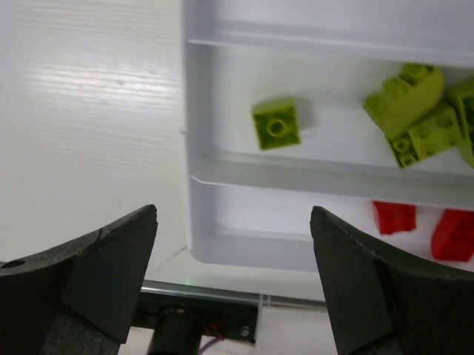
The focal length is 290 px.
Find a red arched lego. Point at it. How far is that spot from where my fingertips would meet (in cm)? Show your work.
Where the fingertips would meet: at (232, 212), depth ≈ 14.9 cm
Red arched lego: at (394, 217), depth ≈ 25.6 cm
Ahead = object depth − fingertip depth = 25.6 − 14.9 = 10.7 cm
Right of the fingertips ≈ 13.9 cm
Down from the fingertips ≈ 1.9 cm
Straight-line distance = √(ahead² + right² + down²) = √(10.7² + 13.9² + 1.9²) = 17.6 cm
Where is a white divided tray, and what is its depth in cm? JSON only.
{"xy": [254, 197], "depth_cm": 28.1}
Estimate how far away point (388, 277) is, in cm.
7.0
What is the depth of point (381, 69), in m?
0.207
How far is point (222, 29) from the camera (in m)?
0.202
